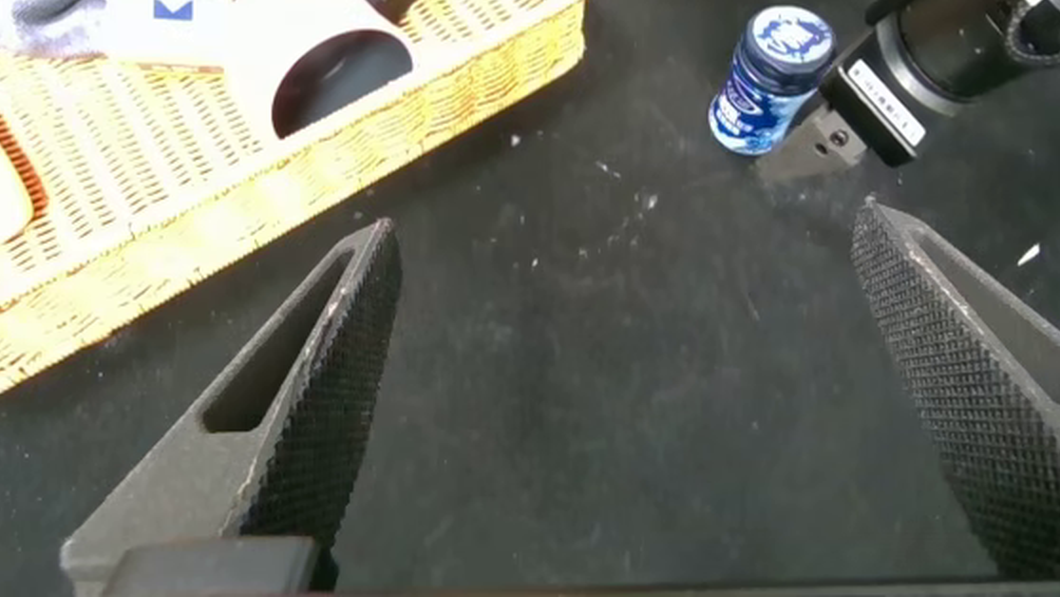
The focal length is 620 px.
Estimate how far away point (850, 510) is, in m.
0.310
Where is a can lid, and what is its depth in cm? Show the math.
Position in the image: (789, 35)
Edges: (745, 42), (834, 42)
Size in pixels = 834 - 745 = 89 px
Real size ≈ 4.5 cm
Depth = focal length * real size / size in pixels = 620 * 4.5 / 89 = 31.3 cm
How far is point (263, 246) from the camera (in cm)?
34.1
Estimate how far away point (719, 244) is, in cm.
36.0
